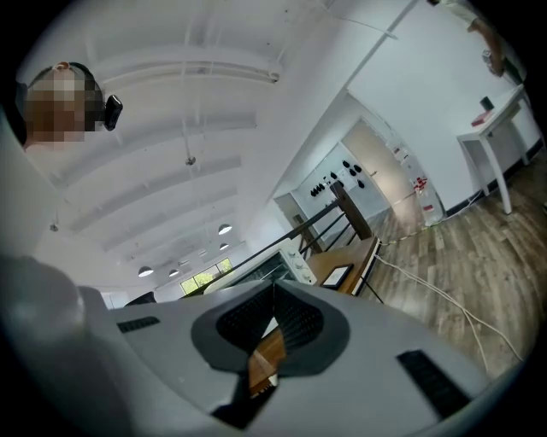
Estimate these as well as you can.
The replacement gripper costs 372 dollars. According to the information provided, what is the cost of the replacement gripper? 372 dollars
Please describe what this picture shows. The picture shows a tilted, wide-angle view from a gripper inside a room with a sloping white beamed ceiling, a wood-look floor, a white table by the wall, and a person with a pixelated face at the upper left.
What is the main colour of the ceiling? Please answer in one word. White
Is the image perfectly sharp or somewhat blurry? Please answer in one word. Blurry
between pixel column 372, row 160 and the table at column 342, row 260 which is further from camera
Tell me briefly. Pixel column 372, row 160 is further away.
